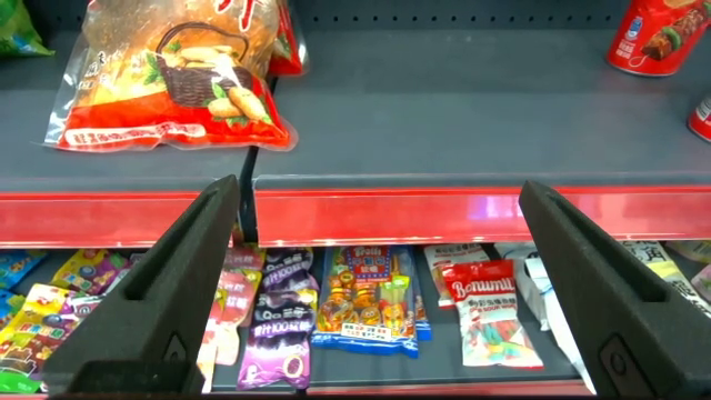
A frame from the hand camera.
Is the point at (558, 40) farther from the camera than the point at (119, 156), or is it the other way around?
the point at (558, 40)

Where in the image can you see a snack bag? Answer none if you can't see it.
(178, 79)

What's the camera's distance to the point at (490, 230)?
about 243 mm

